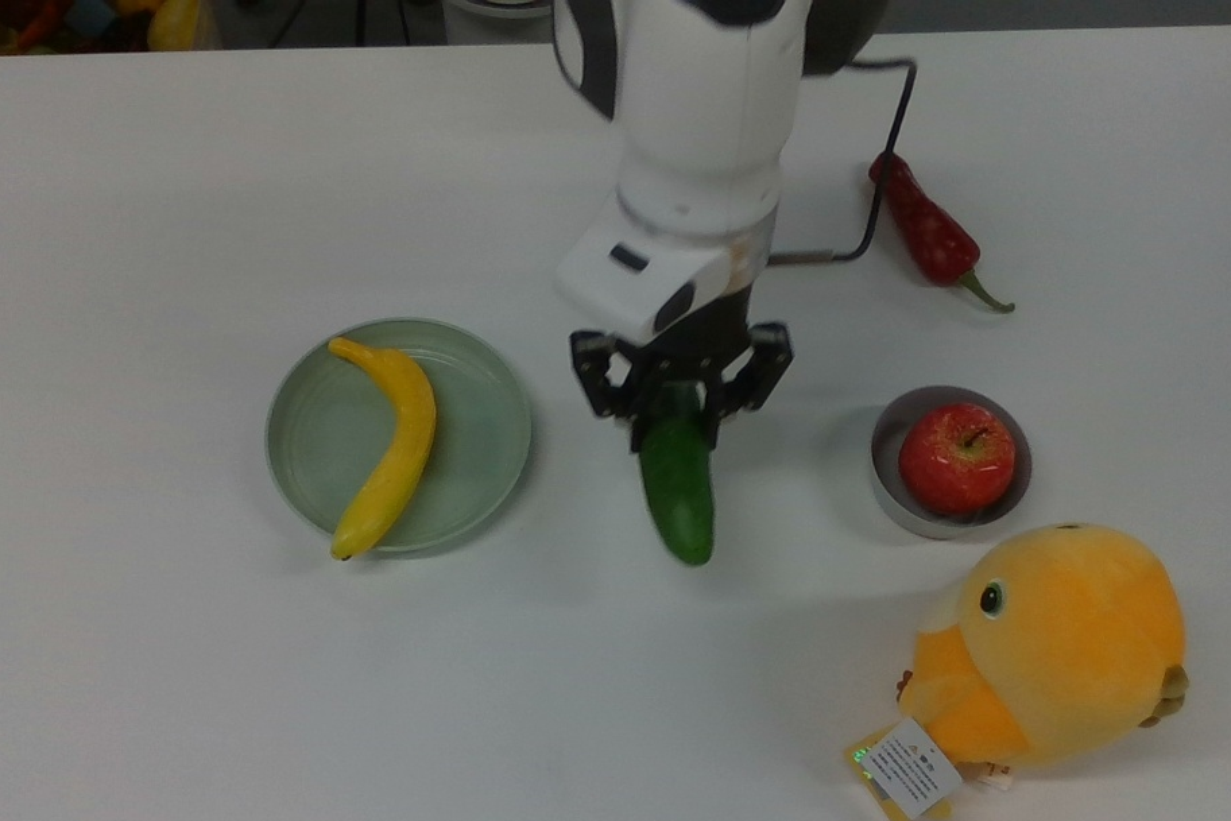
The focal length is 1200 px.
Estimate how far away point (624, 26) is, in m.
0.569
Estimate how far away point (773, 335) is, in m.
0.748
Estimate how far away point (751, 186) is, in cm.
60.0
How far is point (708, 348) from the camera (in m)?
0.696
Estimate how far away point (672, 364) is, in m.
0.732
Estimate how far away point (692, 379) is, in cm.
75.7
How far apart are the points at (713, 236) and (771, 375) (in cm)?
16.2
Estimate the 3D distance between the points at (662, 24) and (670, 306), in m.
0.142
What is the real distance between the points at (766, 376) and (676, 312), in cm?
14.5
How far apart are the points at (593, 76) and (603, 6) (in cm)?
3.5
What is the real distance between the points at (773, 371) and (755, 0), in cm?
27.2
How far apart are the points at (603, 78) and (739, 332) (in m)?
0.171
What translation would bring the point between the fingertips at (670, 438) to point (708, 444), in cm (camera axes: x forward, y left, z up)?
-1.1, -2.5, -0.4
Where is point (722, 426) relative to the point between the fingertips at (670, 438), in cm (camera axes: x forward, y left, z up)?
-1.7, -3.4, 0.7
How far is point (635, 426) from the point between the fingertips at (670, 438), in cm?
4.1
